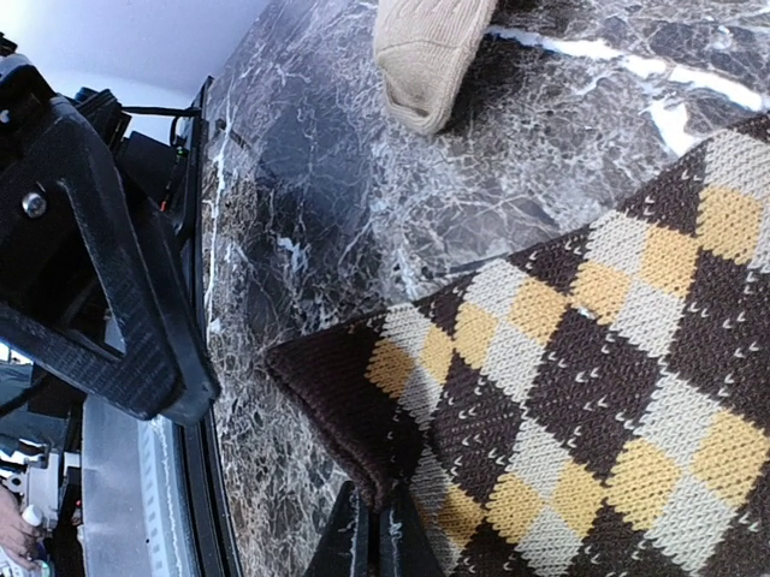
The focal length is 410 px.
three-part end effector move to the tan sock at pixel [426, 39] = right: 1 in, up: 4 in, forward: 2 in
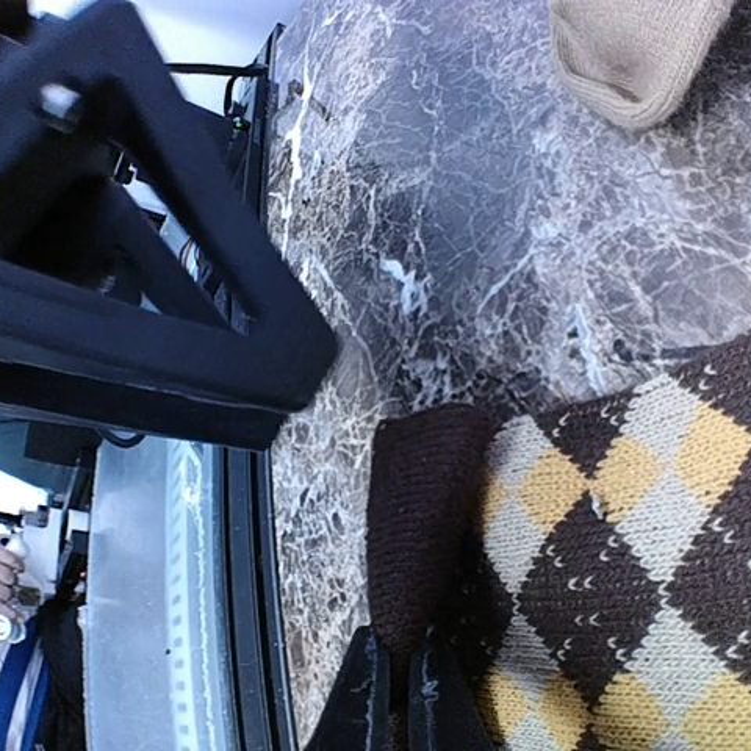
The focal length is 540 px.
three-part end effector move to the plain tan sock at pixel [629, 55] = right: 2 in, up: 4 in, forward: 1 in
